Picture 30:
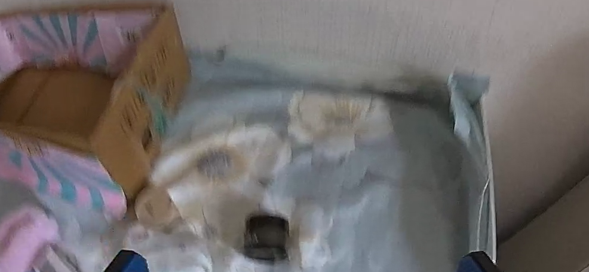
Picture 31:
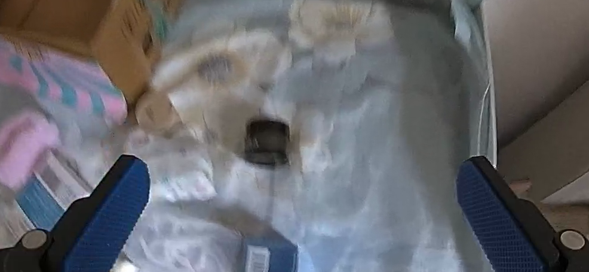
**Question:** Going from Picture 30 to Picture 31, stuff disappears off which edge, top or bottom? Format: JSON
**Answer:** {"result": "top"}

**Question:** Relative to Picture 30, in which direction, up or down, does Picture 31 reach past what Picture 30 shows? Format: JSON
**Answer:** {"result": "down"}

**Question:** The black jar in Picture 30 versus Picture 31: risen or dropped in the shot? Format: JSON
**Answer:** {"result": "dropped"}

